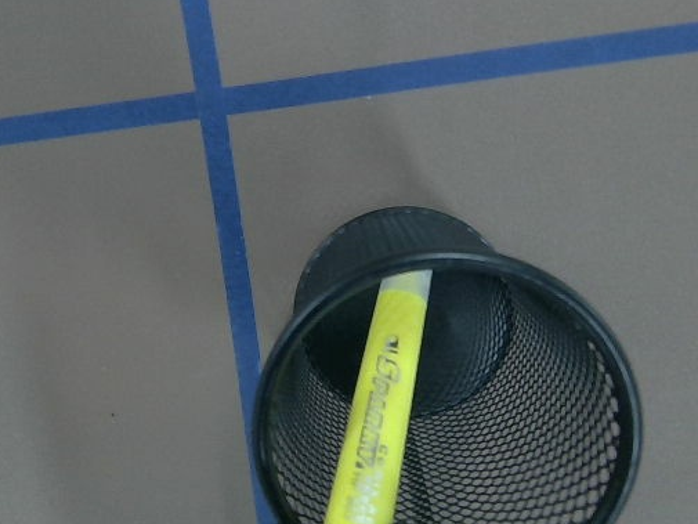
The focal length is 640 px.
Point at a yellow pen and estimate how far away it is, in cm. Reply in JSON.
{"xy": [382, 407], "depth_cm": 16.9}
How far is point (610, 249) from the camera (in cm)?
23.4
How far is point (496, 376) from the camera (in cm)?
23.7
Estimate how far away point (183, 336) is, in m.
0.248
